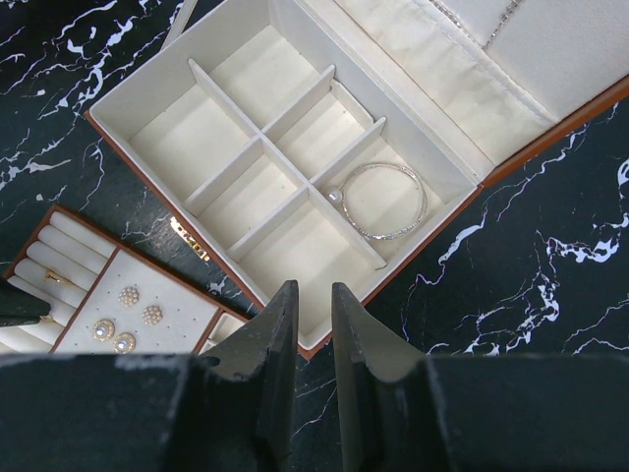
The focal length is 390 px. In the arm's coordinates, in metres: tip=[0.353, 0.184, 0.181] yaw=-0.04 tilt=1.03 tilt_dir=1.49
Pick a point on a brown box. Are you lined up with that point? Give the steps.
Brown box: pixel (148, 75)
Going straight down, the gripper lands at: (304, 295)
Error right in the picture: about -0.113 m
Error up in the picture: about 0.157 m
Picture right, in the arm's axes = (cos(yaw), sin(yaw)) = (cos(-0.04), sin(-0.04)) = (0.999, -0.040)
Picture up, in the arm's axes = (-sin(yaw), cos(yaw)) = (0.040, 0.999)
Move = error right * picture right + error up * picture up = -0.113 * (0.999, -0.040) + 0.157 * (0.040, 0.999) = (-0.107, 0.161) m
Target = tip + move = (0.353, 0.184) + (-0.107, 0.161) = (0.246, 0.345) m
Length of the move = sqrt((-0.107)^2 + 0.161^2) = 0.193 m
Lined up (within 0.02 m)? 0.193 >= 0.02, so no
